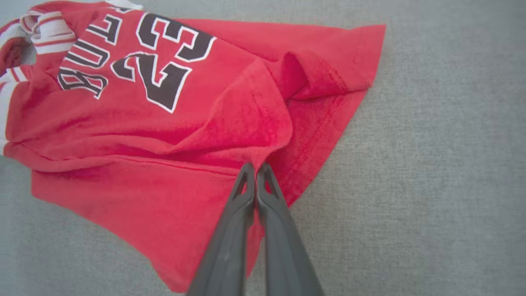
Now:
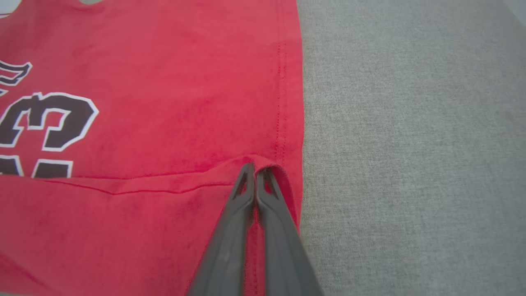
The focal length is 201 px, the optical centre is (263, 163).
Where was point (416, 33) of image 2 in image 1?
out of view
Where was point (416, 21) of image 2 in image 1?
out of view
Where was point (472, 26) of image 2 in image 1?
out of view
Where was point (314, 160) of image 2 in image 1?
[426, 67]
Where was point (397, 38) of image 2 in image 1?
out of view
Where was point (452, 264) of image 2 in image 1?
out of view
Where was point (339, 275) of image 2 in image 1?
[457, 151]
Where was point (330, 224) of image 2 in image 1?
[445, 113]
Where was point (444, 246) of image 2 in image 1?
out of view
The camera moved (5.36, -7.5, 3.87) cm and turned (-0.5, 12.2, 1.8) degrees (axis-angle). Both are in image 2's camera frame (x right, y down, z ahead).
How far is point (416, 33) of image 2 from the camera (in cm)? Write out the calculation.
In image 1: out of view, so can't triangulate
Depth ≈ 17.4 cm
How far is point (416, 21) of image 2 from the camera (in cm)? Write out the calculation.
In image 1: out of view, so can't triangulate
Depth ≈ 18.1 cm
